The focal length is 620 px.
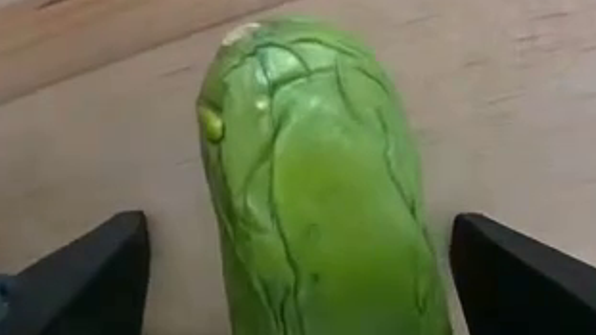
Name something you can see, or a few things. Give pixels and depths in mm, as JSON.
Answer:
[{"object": "green cucumber", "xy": [322, 286], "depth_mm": 85}]

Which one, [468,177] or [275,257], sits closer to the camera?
[275,257]

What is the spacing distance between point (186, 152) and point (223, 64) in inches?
0.88

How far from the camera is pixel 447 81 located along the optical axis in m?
0.10

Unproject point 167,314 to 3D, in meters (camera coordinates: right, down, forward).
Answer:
(-0.025, 0.028, 0.119)

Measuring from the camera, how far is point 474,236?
0.10 meters

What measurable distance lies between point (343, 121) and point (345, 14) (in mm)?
19

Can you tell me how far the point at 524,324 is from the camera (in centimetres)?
8.6

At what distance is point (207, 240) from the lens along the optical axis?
0.362ft

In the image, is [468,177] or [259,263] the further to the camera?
[468,177]

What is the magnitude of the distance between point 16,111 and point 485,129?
0.07 meters

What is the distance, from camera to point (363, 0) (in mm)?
90

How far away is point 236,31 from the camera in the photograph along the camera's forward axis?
0.09 m

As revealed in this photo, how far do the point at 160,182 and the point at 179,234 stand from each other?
0.01 m

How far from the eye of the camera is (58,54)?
9.1cm

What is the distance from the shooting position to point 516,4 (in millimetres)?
92

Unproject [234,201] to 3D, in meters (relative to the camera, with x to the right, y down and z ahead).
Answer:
(-0.009, 0.005, 0.083)

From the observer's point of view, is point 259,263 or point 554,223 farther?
point 554,223
